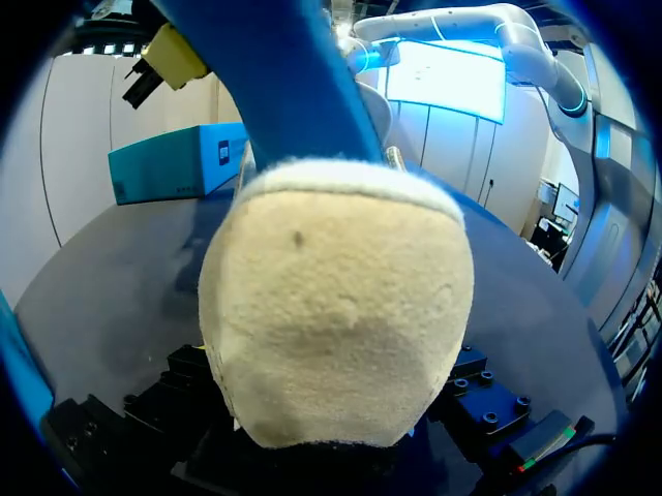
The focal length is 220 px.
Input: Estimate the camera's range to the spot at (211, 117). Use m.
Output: 2.074 meters
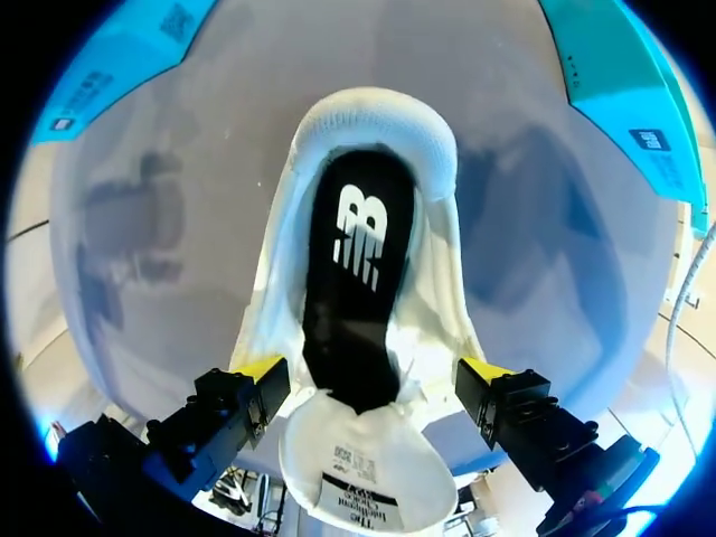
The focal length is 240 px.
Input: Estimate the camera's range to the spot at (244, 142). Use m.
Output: 0.140 meters
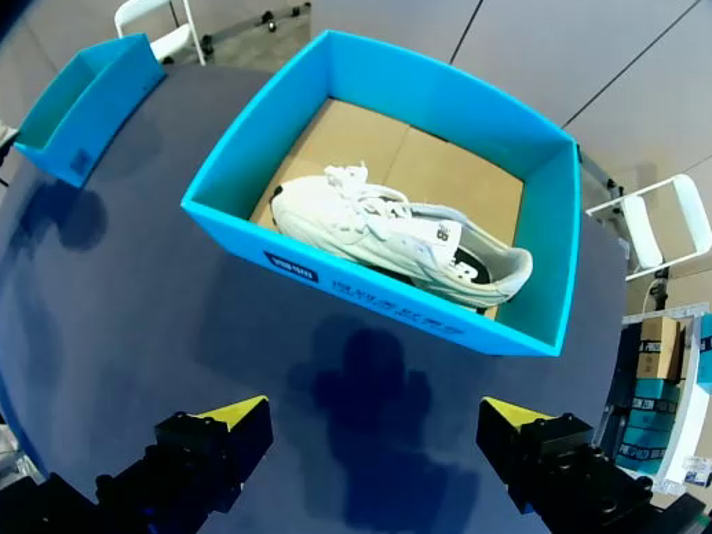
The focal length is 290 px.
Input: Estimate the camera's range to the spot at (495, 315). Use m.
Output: 0.361 meters
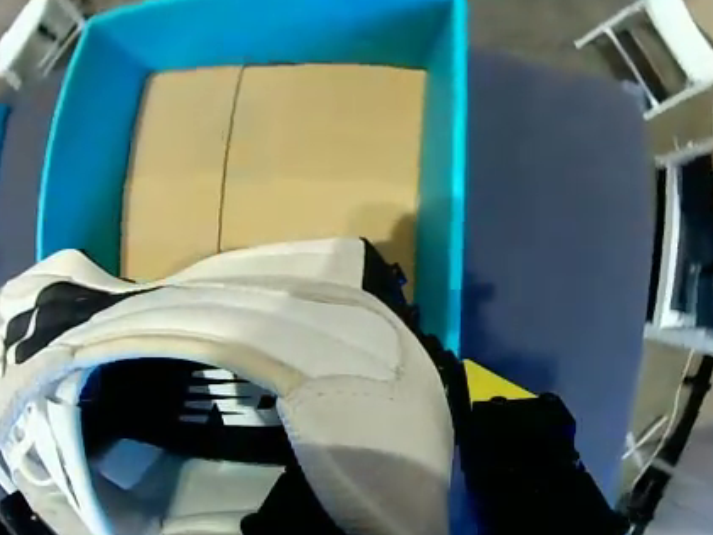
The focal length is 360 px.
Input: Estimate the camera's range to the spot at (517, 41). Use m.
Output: 1.087 meters
